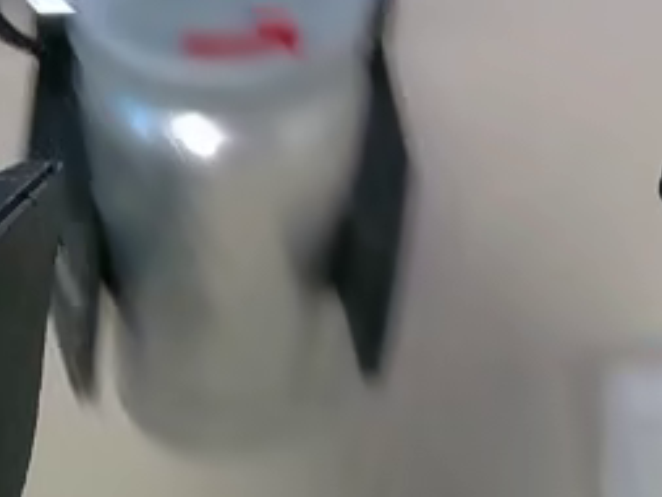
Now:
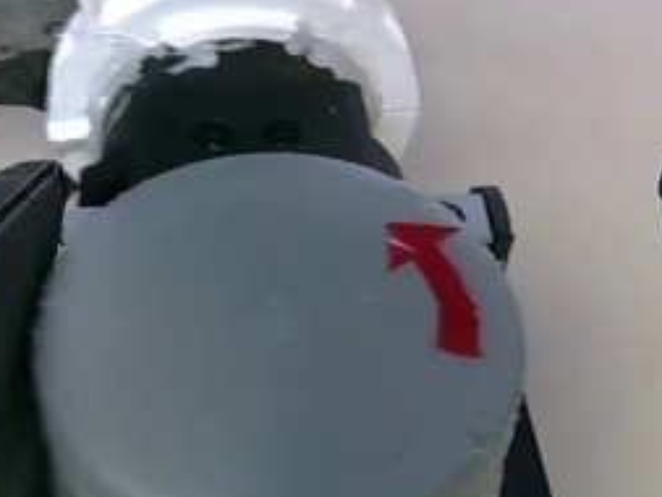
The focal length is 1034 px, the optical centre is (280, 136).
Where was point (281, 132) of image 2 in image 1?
out of view
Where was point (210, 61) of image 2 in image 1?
out of view
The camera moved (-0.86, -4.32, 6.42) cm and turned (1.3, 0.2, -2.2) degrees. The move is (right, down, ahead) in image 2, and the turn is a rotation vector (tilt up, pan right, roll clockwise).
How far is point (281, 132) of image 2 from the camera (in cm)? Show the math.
In image 1: out of view, so can't triangulate
Estimated depth ≈ 15.8 cm
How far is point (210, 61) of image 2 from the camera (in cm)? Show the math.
In image 1: out of view, so can't triangulate
Estimated depth ≈ 17.3 cm
